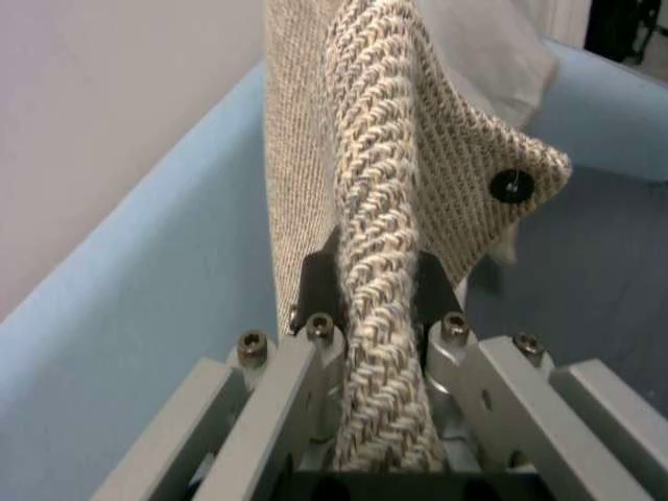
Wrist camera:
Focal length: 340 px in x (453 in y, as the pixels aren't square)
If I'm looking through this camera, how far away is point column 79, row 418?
~501 mm

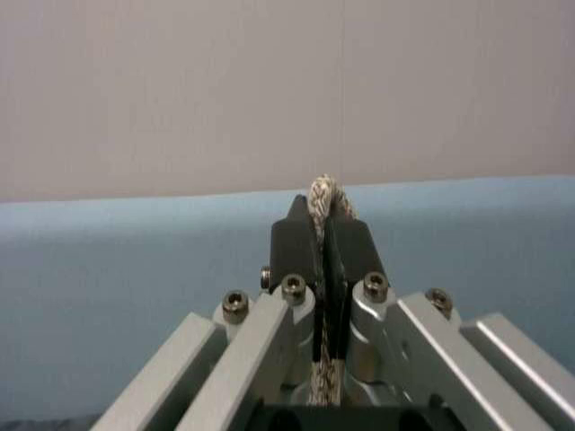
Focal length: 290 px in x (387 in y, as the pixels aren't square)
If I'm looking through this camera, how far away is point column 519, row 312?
~668 mm

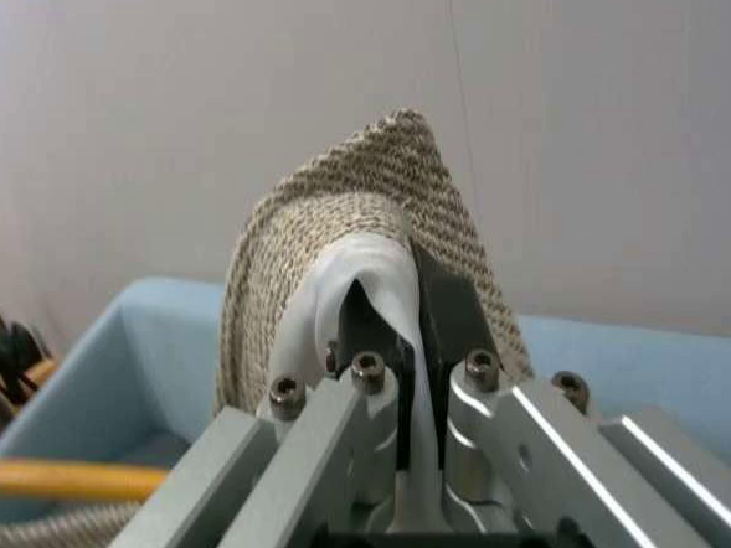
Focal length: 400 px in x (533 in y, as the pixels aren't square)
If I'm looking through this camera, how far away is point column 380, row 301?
~115 mm

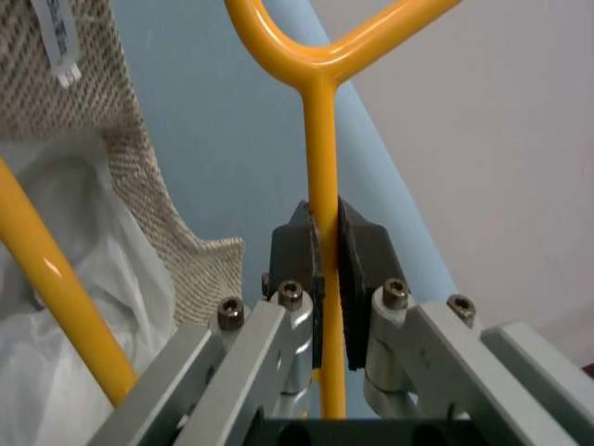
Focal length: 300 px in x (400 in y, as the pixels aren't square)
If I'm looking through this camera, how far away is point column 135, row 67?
~531 mm

